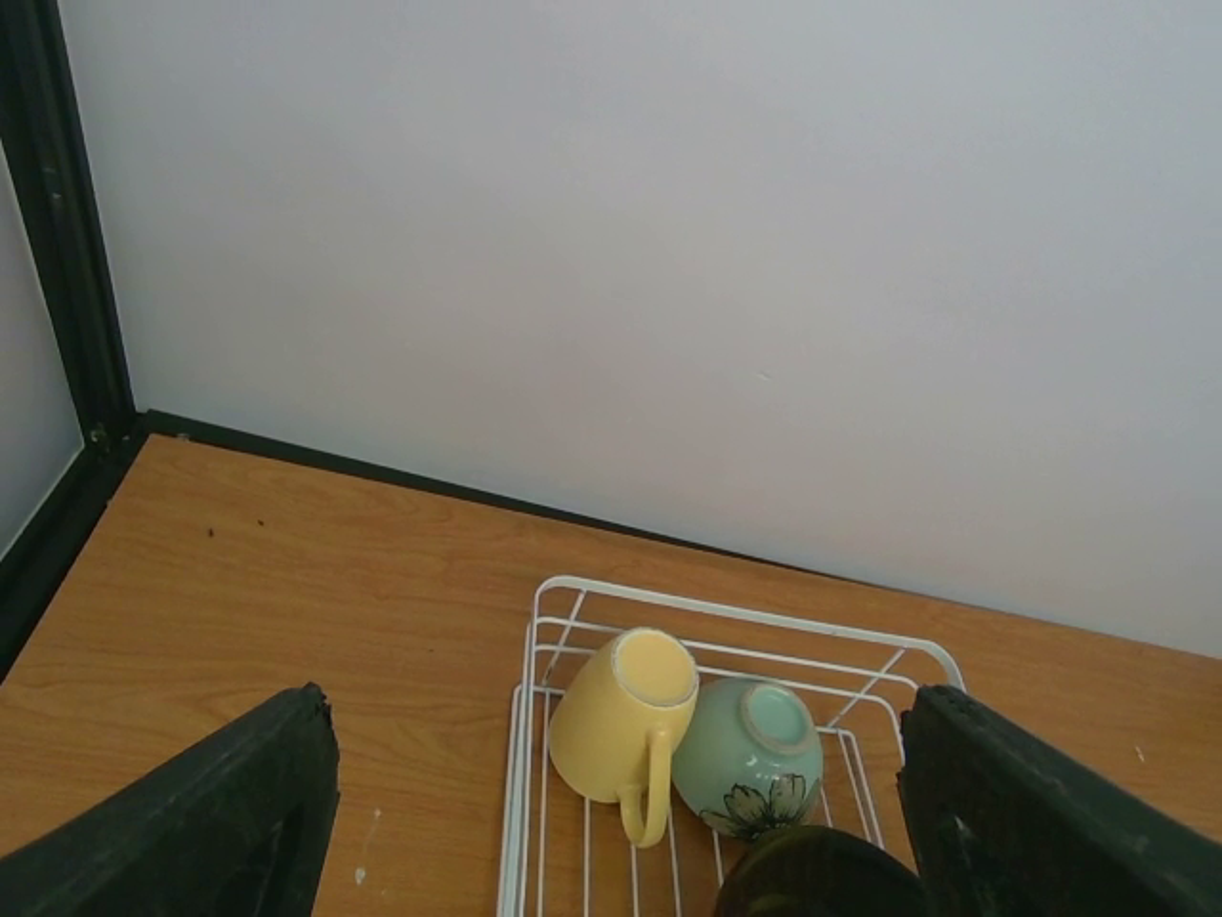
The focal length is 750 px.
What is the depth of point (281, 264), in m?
0.50
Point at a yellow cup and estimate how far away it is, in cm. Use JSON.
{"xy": [621, 717], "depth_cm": 43.9}
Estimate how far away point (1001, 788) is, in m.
0.07
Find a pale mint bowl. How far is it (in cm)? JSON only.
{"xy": [749, 755], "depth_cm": 49.1}
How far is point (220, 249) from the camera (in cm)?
49.1
